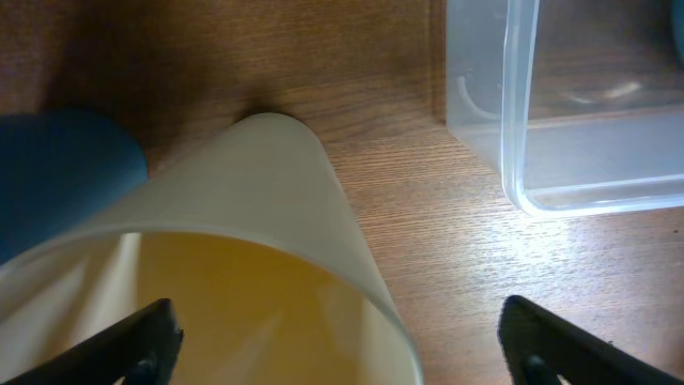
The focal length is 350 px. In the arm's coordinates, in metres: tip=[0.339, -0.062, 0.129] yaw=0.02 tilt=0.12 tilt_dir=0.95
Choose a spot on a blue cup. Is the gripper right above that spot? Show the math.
Blue cup: at (72, 159)
Spot straight below the gripper: (326, 168)
Error right in the picture ≈ -0.117 m
Error up in the picture ≈ 0.024 m
Picture right, in the arm's axes = (cos(yaw), sin(yaw)) = (cos(0.02), sin(0.02)) = (1.000, 0.020)
Picture up, in the arm's axes = (-sin(yaw), cos(yaw)) = (-0.020, 1.000)
Move = error right × picture right + error up × picture up = -0.117 × (1.000, 0.020) + 0.024 × (-0.020, 1.000) = (-0.117, 0.022) m
Target = tip + move = (0.339, -0.062) + (-0.117, 0.022) = (0.222, -0.040) m
Length of the move = √((-0.117)² + 0.022²) = 0.119 m
Lined up (within 0.02 m)? 0.119 ≥ 0.02, so no
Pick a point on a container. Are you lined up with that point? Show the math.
Container: at (566, 73)
Spot straight below the gripper: (326, 168)
Error right in the picture ≈ 0.152 m
Error up in the picture ≈ 0.061 m
Picture right, in the arm's axes = (cos(yaw), sin(yaw)) = (cos(0.02), sin(0.02)) = (1.000, 0.020)
Picture up, in the arm's axes = (-sin(yaw), cos(yaw)) = (-0.020, 1.000)
Move = error right × picture right + error up × picture up = 0.152 × (1.000, 0.020) + 0.061 × (-0.020, 1.000) = (0.151, 0.064) m
Target = tip + move = (0.339, -0.062) + (0.151, 0.064) = (0.490, 0.002) m
Length of the move = √(0.151² + 0.064²) = 0.164 m
Lined up (within 0.02 m)? 0.164 ≥ 0.02, so no
